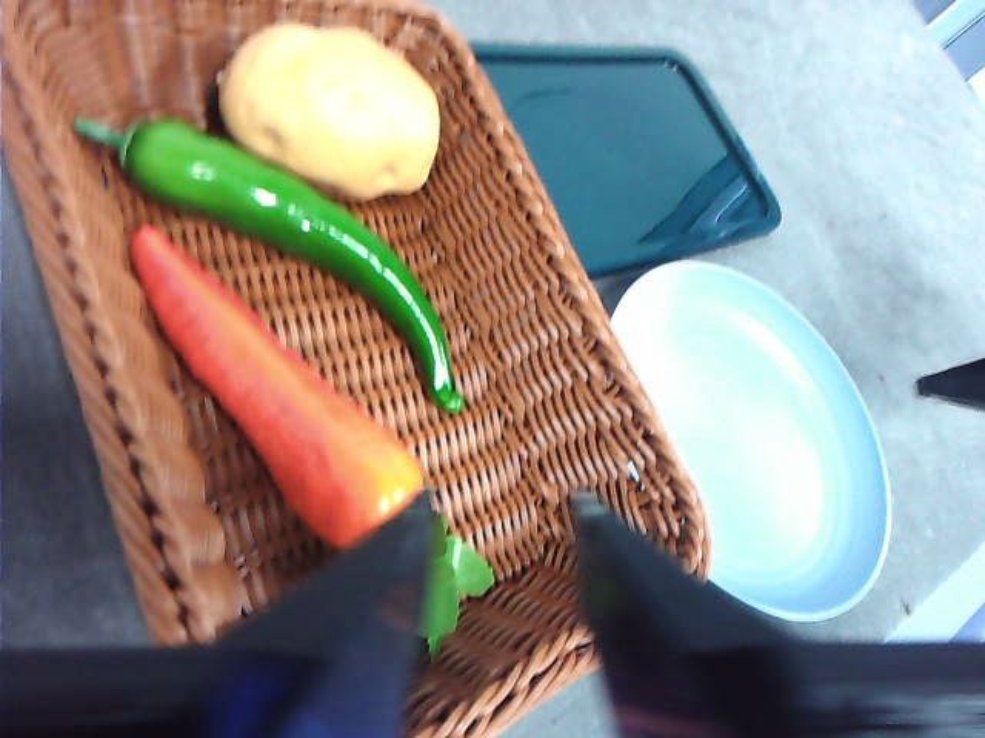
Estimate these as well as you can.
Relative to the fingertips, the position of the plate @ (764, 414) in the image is higher.
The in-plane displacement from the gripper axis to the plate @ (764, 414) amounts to 6.1 in right and 4.0 in down.
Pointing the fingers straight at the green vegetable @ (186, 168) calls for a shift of 4.7 in left and 2.0 in up.
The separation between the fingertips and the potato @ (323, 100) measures 8.6 in.
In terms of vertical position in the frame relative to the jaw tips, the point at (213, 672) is further down.
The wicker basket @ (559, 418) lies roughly 7.4 in from the fingertips.
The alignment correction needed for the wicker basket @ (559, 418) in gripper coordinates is 0.9 in right and 2.3 in down.
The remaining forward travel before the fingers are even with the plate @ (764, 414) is 11.0 in.
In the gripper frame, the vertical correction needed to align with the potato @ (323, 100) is 2.9 in up.
